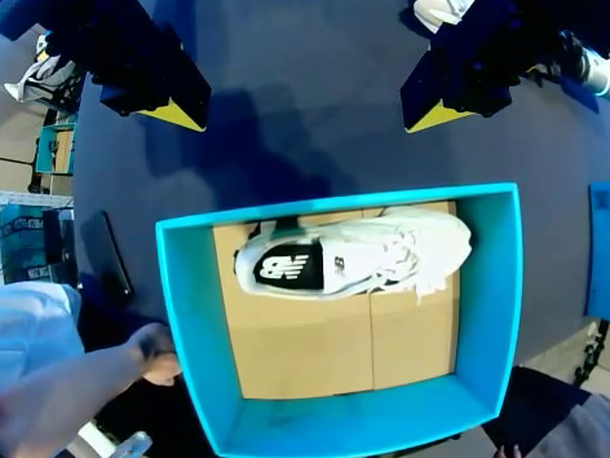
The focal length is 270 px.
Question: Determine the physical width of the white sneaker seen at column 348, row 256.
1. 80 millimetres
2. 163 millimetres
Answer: 1

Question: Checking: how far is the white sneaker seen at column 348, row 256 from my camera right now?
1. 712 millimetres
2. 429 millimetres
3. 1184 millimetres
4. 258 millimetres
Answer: 4

